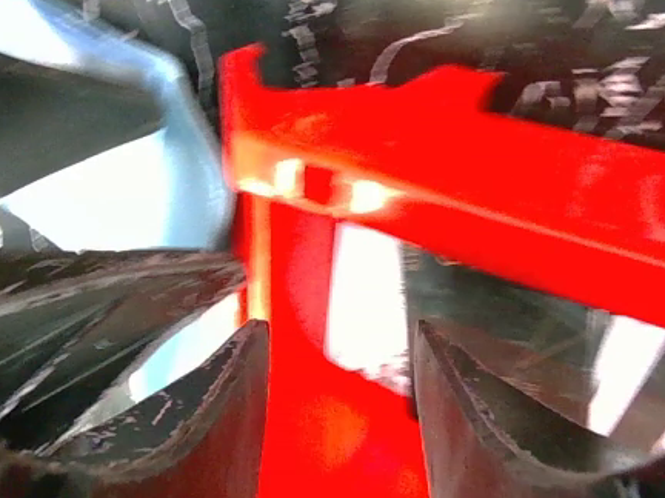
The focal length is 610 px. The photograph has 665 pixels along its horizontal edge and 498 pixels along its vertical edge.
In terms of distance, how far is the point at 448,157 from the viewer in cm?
10.5

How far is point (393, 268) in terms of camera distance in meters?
0.177

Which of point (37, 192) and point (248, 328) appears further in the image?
point (37, 192)

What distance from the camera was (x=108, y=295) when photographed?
0.464ft

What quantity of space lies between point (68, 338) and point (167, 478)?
0.096 m

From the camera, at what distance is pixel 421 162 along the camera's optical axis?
10.1cm

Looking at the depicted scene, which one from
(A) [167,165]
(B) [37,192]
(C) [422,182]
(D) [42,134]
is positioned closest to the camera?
(C) [422,182]

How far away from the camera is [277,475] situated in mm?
179

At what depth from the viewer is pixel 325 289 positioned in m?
0.187

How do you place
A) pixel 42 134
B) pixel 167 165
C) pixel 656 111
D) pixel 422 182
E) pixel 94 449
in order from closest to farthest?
pixel 94 449 → pixel 422 182 → pixel 656 111 → pixel 42 134 → pixel 167 165

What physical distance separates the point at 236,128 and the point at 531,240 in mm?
56

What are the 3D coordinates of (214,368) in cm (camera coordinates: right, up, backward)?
(-2.2, -2.2, -11.1)

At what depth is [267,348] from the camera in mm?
138

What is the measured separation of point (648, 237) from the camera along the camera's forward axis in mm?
85

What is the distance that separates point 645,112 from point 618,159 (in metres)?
0.026

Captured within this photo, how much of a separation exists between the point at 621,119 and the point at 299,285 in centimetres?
9.5

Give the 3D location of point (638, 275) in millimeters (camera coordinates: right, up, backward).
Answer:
(43, -4, -83)

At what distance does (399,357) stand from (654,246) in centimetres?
11.5

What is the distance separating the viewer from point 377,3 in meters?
0.159

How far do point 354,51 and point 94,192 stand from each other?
13.3 cm

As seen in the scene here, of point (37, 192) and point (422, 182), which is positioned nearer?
point (422, 182)

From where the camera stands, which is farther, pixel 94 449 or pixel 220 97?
pixel 220 97

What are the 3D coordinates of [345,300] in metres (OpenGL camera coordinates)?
(0.004, -0.016, -0.191)
